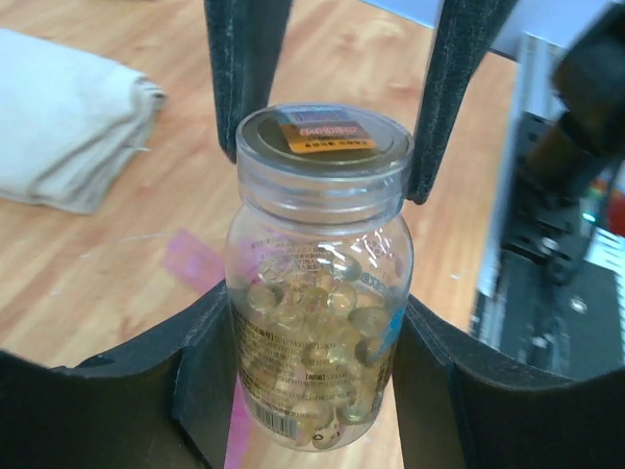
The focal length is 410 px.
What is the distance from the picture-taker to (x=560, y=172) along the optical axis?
0.34 metres

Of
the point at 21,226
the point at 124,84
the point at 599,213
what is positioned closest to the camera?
the point at 21,226

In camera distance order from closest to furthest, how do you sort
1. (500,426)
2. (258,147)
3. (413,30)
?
(500,426) < (258,147) < (413,30)

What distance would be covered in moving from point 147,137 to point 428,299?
25.7 centimetres

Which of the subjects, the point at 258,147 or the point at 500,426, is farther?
the point at 258,147

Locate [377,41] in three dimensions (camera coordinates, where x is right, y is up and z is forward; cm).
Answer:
(7.9, 23.3, 49.0)

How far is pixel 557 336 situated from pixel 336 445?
244 millimetres

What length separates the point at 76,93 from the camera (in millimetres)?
308

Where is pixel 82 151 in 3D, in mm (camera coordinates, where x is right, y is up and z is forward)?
(-158, 57, 281)

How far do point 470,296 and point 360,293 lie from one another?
0.23m

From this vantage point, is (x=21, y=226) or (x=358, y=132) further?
(x=21, y=226)

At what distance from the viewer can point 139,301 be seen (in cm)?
25.6

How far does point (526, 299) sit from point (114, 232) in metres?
0.31

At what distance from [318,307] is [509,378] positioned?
0.04m

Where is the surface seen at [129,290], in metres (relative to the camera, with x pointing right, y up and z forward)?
(-0.116, -0.035, 0.259)

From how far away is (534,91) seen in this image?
490mm

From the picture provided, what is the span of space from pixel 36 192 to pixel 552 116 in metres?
0.51

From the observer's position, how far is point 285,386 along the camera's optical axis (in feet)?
0.34

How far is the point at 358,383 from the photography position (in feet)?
0.35

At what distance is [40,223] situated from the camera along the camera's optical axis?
0.901 feet

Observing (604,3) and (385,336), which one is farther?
(604,3)

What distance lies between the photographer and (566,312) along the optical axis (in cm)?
30.3

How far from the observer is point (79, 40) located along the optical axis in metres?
0.39
